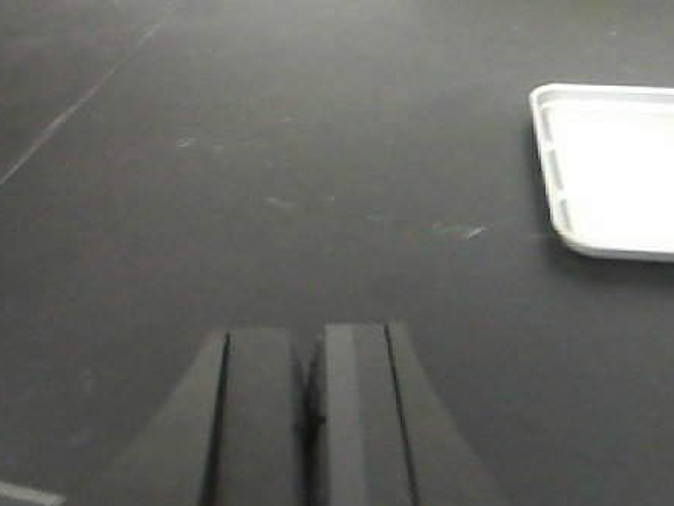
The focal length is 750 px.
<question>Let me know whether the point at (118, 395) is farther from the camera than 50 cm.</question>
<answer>No.</answer>
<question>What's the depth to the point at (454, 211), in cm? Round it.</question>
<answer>36 cm, roughly.</answer>
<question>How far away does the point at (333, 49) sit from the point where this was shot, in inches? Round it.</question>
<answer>Looks like 20 in.</answer>
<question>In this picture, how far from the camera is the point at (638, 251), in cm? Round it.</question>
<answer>I'd estimate 33 cm.</answer>
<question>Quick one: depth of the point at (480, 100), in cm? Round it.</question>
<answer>Depth: 45 cm.</answer>
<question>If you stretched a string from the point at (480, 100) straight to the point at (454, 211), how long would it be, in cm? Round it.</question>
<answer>Best guess: 12 cm.</answer>
